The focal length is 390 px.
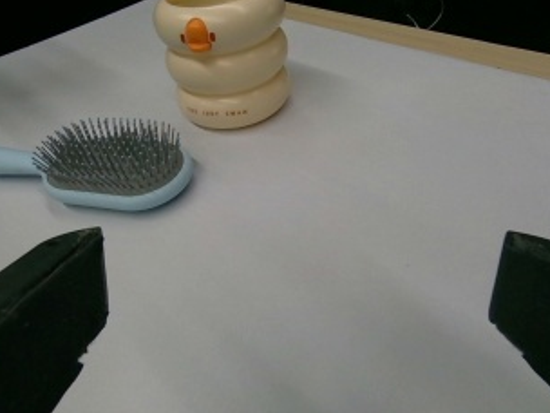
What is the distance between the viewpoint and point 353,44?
43.7cm

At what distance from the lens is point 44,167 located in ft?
0.918

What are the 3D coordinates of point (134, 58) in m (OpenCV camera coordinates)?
(-0.171, -0.180, 0.472)

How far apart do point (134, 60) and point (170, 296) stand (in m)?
0.349

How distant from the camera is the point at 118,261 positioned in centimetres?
24.7

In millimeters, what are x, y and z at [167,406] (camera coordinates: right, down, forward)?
(-51, 94, 181)

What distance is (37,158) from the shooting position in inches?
11.30

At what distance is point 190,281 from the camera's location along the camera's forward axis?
23.1 centimetres

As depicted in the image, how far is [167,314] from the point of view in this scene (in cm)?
21.7

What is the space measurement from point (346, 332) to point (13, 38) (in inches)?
26.78

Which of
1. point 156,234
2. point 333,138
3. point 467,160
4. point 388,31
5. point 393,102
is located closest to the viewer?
point 156,234

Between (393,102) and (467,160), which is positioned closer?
(467,160)

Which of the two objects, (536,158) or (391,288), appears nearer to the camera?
(391,288)

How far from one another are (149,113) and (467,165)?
11.04 inches

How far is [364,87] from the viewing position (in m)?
0.368

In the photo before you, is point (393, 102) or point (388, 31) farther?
point (388, 31)

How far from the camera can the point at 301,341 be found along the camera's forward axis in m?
0.199

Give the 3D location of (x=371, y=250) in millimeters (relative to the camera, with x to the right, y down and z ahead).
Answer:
(57, 26, 235)

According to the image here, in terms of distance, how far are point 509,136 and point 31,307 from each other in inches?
12.85

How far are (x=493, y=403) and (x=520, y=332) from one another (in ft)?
0.366

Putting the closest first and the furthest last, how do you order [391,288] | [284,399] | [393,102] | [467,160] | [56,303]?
[56,303], [284,399], [391,288], [467,160], [393,102]

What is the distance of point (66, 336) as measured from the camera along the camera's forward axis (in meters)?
0.069

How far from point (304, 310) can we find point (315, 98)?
218 mm
